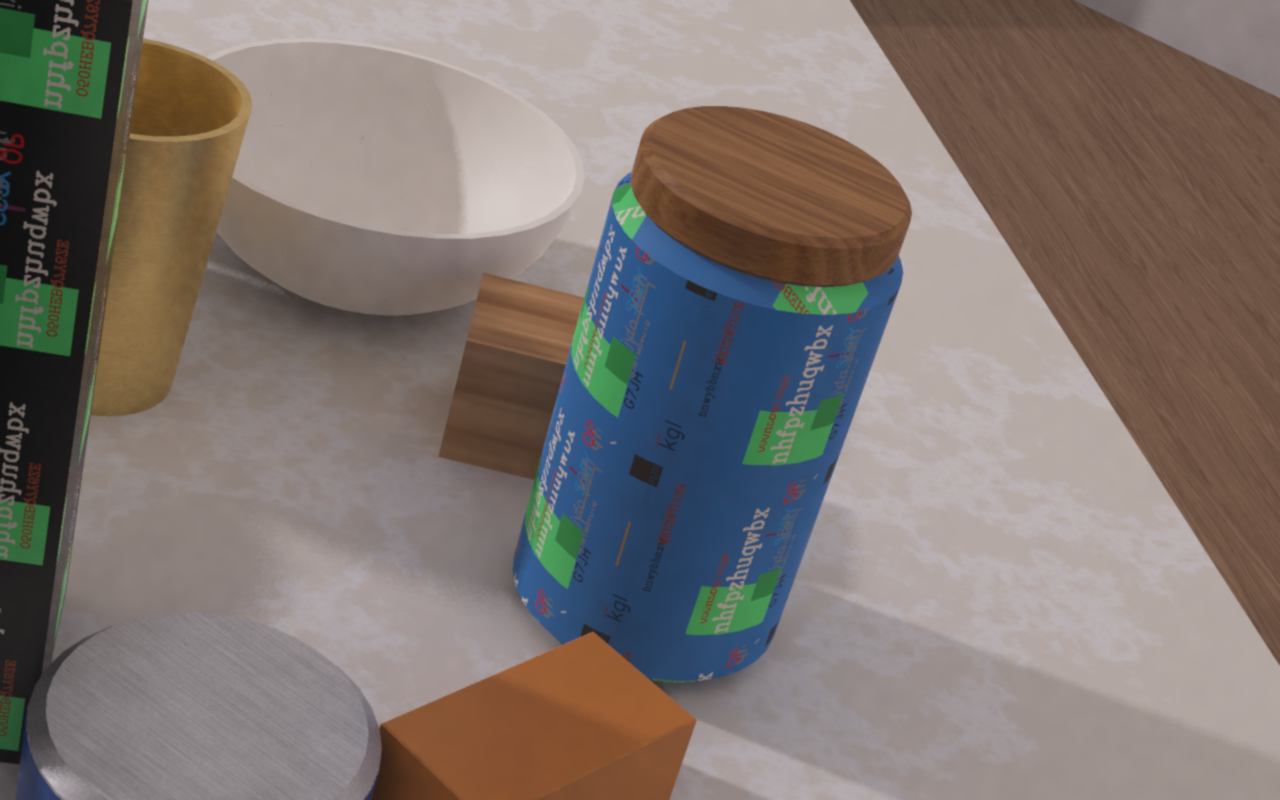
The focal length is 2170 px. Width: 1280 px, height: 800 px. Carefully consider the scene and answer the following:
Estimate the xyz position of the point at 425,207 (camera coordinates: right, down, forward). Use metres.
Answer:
(-0.081, -0.073, 0.820)

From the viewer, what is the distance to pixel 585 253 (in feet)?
2.760

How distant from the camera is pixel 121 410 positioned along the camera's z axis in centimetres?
67.4

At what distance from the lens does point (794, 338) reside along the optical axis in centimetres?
56.4

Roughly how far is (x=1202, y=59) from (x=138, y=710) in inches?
110.37

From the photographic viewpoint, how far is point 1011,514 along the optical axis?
758 millimetres

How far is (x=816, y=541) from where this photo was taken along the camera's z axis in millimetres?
714

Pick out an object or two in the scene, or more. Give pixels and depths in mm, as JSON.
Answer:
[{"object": "cube", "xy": [510, 375], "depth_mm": 683}, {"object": "bowl", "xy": [389, 173], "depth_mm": 825}]

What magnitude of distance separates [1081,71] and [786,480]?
8.075 feet

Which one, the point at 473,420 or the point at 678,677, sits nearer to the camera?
the point at 678,677

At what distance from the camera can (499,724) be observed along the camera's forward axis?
0.551 metres

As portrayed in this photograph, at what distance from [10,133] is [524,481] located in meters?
0.282

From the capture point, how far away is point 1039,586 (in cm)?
72.5

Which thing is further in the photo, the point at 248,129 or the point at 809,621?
the point at 248,129

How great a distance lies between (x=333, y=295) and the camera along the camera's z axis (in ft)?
2.394

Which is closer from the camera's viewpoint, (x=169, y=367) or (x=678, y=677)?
(x=678, y=677)

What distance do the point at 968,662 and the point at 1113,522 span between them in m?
0.120

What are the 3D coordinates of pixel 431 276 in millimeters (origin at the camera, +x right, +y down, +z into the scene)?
(-69, -41, 719)
